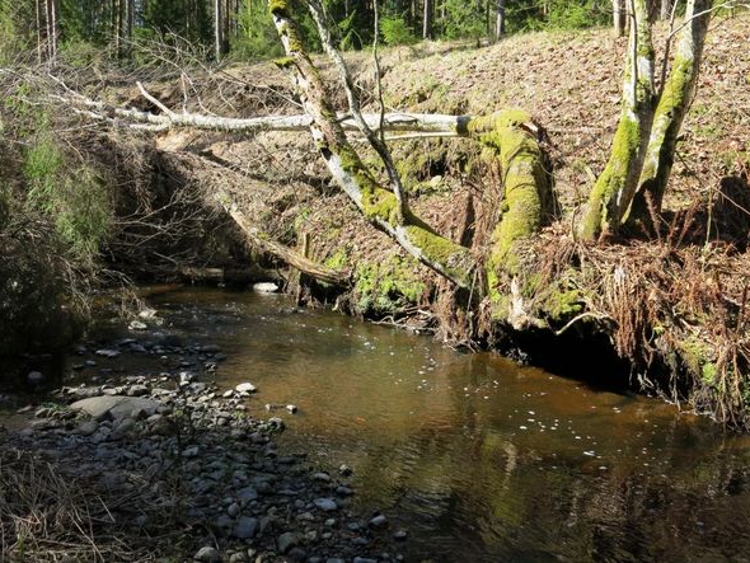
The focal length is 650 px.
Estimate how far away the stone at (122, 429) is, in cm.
537.5
